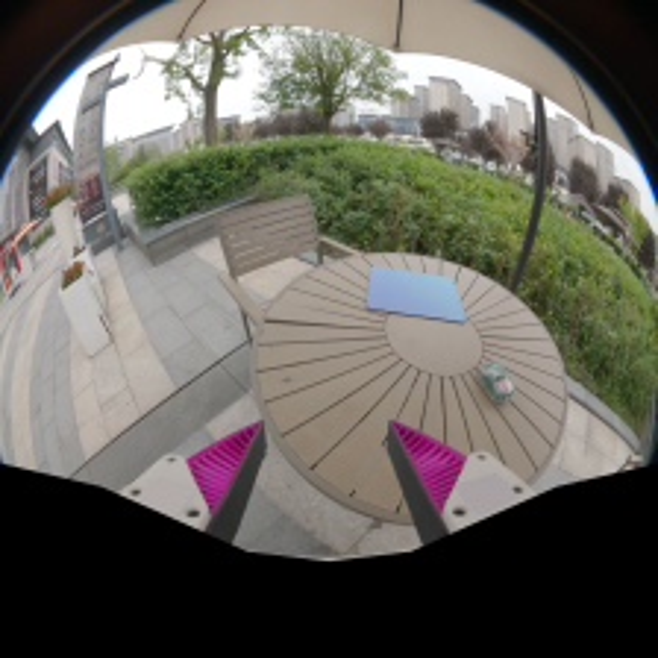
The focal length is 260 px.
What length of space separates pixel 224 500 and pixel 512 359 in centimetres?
63.5

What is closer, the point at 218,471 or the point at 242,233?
the point at 218,471

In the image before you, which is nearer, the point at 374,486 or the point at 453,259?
the point at 374,486

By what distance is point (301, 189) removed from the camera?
7.942 feet

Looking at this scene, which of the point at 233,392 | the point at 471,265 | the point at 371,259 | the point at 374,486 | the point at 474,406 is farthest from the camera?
the point at 471,265

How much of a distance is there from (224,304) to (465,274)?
1705mm

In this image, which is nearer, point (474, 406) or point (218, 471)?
point (218, 471)

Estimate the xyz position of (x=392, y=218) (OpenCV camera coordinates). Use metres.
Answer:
(0.549, -0.956, 2.065)

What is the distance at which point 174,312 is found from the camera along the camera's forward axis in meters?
1.816

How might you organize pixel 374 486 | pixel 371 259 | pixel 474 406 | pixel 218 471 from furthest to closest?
pixel 371 259
pixel 474 406
pixel 374 486
pixel 218 471

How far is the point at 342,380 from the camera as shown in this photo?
18.42 inches

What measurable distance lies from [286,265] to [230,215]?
1396 mm

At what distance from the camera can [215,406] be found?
1271 mm

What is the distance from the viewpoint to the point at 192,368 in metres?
1.424

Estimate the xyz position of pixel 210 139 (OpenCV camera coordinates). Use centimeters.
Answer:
(-208.5, -329.3, 317.5)

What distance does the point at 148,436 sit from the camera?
106.2 centimetres

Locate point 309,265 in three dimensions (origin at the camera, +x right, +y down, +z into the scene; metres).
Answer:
(-0.184, -0.586, 2.371)

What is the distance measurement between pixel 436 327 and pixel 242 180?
11.614 ft

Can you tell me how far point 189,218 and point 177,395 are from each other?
7.504 ft

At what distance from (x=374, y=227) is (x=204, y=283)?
1.621 m

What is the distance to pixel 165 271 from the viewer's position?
2317 mm

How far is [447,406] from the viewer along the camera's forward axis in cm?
42.0

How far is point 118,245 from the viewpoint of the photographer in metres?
2.856
